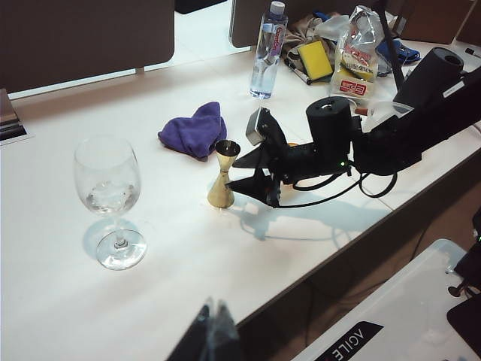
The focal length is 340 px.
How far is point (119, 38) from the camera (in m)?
0.832
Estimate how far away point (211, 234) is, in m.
0.593
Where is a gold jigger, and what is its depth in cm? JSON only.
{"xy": [221, 195], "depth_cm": 62.7}
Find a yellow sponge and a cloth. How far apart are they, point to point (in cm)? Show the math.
Yellow sponge: at (314, 59), depth ≈ 102.0 cm
Cloth: at (194, 135), depth ≈ 72.6 cm
Offset across the image ≈ 41.1 cm
Depth offset = 102.0 - 72.6 = 29.4 cm
Distance = sqrt(offset across the image^2 + depth offset^2) = sqrt(41.1^2 + 29.4^2) = 50.5 cm
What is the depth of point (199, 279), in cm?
53.0
